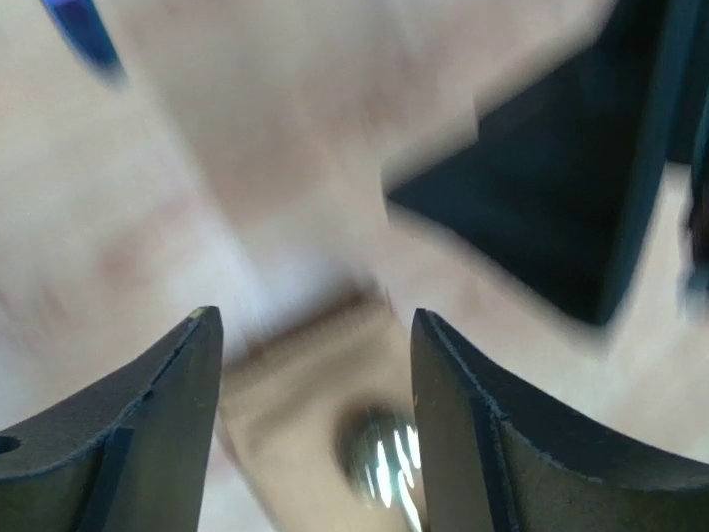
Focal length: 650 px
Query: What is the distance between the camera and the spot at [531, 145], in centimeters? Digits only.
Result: 16
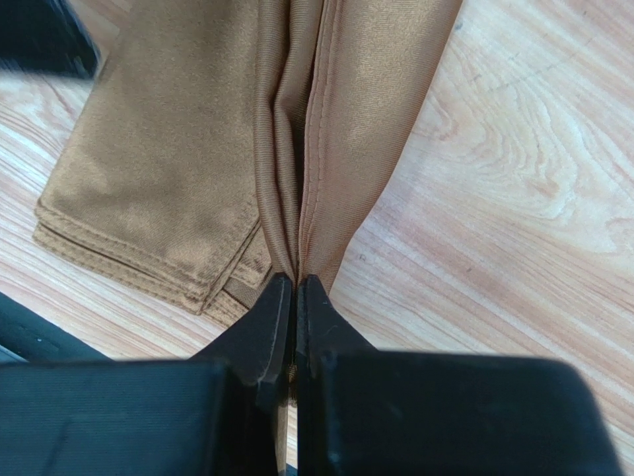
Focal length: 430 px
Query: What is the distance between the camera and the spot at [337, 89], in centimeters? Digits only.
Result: 16
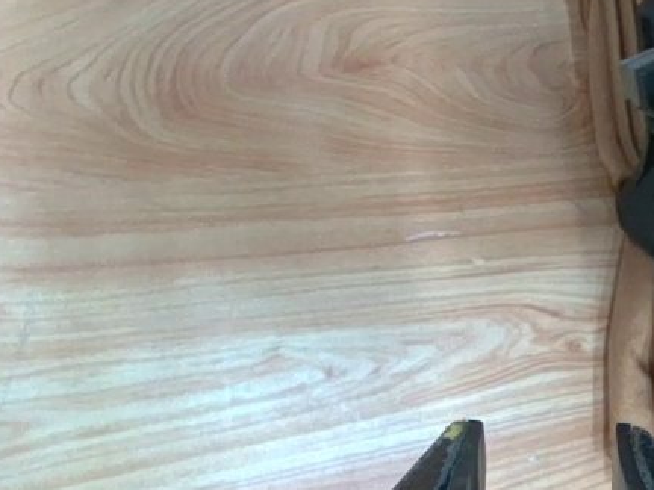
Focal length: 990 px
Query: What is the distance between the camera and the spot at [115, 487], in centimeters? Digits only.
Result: 29
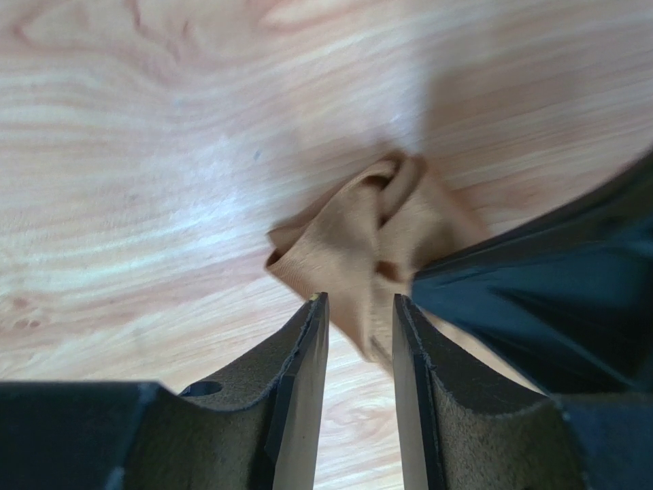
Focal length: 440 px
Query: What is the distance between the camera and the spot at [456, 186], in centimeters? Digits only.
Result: 19
